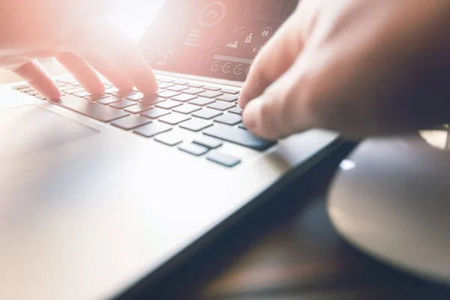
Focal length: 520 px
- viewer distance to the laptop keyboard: 44 cm
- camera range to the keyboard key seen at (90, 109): 49 cm
